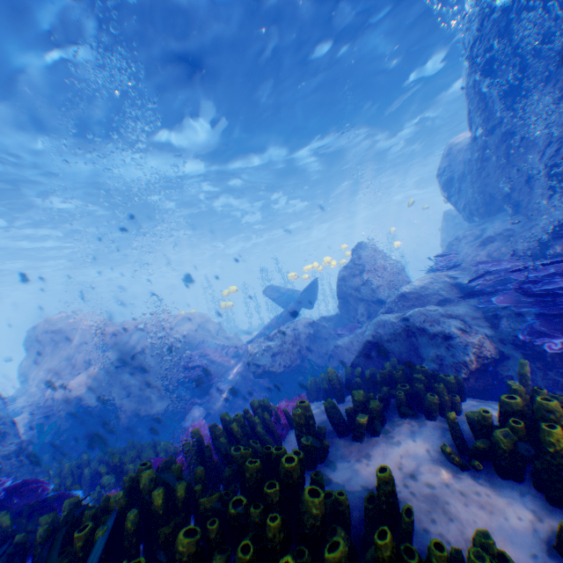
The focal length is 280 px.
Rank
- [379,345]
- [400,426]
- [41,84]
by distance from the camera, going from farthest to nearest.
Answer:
[41,84], [379,345], [400,426]

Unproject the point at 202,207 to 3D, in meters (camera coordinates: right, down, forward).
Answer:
(-6.85, -6.47, 24.48)

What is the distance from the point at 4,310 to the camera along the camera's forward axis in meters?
54.4

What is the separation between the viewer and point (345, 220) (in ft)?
142

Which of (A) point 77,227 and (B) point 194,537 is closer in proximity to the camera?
(B) point 194,537

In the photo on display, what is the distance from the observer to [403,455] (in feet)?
10.9

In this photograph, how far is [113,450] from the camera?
623 cm

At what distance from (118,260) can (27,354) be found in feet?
74.0

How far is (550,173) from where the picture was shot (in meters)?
6.42

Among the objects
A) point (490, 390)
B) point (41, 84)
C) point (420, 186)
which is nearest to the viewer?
point (490, 390)

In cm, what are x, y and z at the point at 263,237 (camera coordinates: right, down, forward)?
(-268, -660, 4184)

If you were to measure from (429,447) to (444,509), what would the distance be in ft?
2.52

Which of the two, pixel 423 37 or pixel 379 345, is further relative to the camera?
pixel 423 37

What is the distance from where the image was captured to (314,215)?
1414 inches

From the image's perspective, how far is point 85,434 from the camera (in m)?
10.5

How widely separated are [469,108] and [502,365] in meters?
7.87

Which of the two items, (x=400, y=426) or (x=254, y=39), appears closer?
(x=400, y=426)

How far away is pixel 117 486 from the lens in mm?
4691

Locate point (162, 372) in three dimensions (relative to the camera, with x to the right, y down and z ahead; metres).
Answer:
(-5.24, 4.00, 12.37)

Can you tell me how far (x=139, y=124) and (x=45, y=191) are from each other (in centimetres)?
839

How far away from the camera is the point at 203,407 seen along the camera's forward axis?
394 inches

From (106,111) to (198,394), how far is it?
12.1 meters

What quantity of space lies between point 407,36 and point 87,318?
20.3 meters
